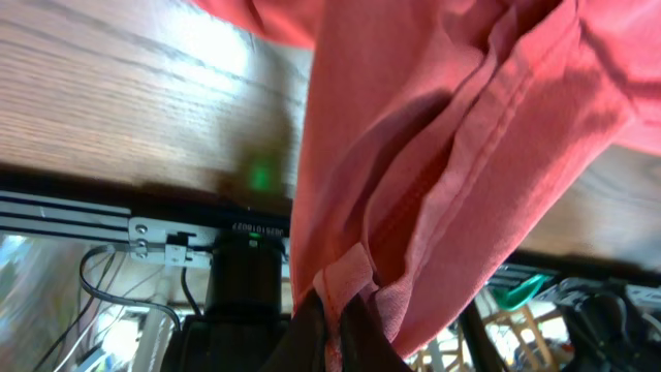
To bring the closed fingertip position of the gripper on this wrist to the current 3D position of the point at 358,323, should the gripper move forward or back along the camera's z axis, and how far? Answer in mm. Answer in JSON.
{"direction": "back", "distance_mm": 26}

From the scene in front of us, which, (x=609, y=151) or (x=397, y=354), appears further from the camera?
(x=609, y=151)

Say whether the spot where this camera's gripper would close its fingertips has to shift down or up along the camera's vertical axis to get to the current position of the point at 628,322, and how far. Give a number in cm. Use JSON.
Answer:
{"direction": "down", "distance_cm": 14.3}

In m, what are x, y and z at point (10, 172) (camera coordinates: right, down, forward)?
(-0.245, -0.011, 0.253)

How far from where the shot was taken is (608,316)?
447 millimetres

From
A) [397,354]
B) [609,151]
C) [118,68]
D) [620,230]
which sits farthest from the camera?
[620,230]

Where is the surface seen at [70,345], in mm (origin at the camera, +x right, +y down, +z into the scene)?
(-1112, 673, 1407)

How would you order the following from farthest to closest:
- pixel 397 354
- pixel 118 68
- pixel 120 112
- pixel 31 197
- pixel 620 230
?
1. pixel 620 230
2. pixel 31 197
3. pixel 120 112
4. pixel 118 68
5. pixel 397 354

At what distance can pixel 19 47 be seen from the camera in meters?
0.189

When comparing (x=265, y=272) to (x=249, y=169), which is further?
(x=265, y=272)

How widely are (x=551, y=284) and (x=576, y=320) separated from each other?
0.327 feet

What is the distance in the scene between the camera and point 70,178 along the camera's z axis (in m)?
0.263

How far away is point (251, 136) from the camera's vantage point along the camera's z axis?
0.251m

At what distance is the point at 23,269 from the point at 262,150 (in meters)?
1.442

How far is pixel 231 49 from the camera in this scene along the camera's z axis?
0.202 meters

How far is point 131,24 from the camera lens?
0.610ft

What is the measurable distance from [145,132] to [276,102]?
0.098 metres

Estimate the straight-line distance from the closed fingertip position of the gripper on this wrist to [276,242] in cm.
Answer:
21.6

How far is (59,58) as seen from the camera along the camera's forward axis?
0.641 ft

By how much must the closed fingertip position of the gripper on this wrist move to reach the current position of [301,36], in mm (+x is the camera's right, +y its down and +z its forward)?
(-17, -116, 88)

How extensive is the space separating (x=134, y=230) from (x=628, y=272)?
2.173ft

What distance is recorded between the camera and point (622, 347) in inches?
16.67

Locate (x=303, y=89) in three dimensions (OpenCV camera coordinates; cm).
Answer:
(-2.0, -6.6, 22.6)

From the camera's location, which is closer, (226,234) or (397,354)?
(397,354)

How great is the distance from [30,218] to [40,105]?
10.5 cm

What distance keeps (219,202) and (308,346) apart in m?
0.257

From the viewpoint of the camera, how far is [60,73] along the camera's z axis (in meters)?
0.202
